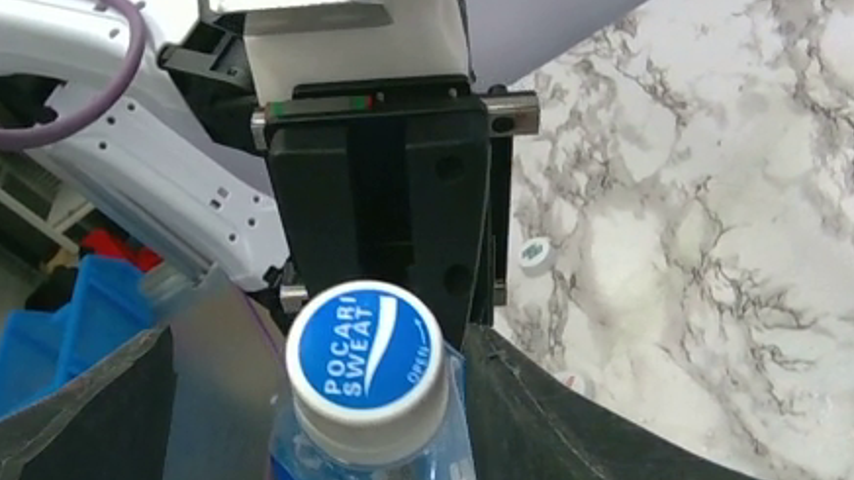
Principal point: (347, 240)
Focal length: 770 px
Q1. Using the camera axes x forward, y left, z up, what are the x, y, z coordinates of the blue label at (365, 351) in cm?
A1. [14.1, -0.3, -2.0]

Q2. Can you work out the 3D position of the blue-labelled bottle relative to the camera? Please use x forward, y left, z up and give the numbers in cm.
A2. [14.3, -0.4, -3.8]

